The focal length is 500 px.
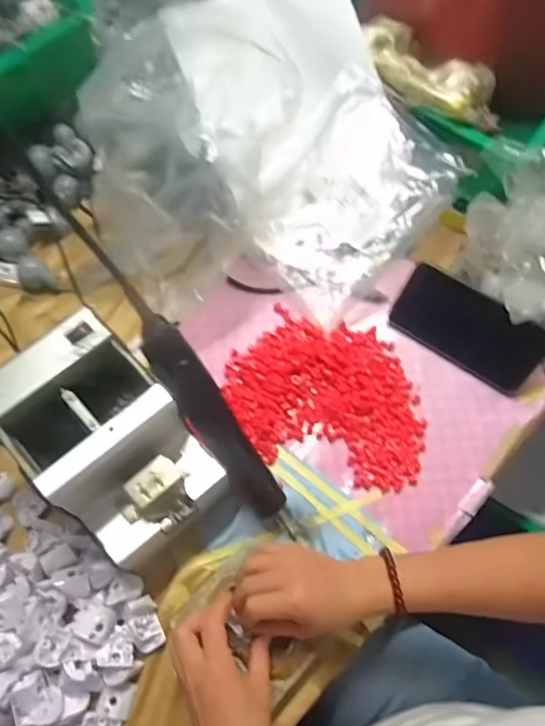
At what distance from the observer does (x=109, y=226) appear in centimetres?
65.4

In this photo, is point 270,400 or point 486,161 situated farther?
point 486,161

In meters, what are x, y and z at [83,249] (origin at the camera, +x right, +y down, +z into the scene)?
(-0.240, -0.139, 0.657)

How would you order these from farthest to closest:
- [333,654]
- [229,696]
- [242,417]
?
1. [242,417]
2. [333,654]
3. [229,696]

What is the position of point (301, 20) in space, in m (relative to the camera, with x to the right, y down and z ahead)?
(0.034, -0.407, 0.679)

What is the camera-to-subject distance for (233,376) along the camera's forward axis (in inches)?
22.46

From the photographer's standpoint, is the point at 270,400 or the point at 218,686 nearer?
the point at 218,686

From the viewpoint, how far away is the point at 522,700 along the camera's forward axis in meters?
0.492

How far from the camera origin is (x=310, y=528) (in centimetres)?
48.6

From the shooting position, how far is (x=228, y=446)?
1.465 ft

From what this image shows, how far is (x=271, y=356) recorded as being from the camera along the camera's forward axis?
1.859 feet

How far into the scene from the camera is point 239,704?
1.131ft

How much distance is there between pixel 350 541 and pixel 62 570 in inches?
11.04

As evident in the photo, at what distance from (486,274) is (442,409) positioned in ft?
0.491

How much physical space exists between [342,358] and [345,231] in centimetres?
15.4

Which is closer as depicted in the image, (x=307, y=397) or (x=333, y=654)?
(x=333, y=654)

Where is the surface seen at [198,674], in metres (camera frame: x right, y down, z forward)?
(-0.058, 0.244, 0.355)

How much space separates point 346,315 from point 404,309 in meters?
0.067

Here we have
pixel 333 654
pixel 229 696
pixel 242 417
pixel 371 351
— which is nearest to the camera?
pixel 229 696

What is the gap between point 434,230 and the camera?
75.0 centimetres

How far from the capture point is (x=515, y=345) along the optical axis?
55.0cm

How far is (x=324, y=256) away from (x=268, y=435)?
0.225 m

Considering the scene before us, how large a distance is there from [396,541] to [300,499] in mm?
105
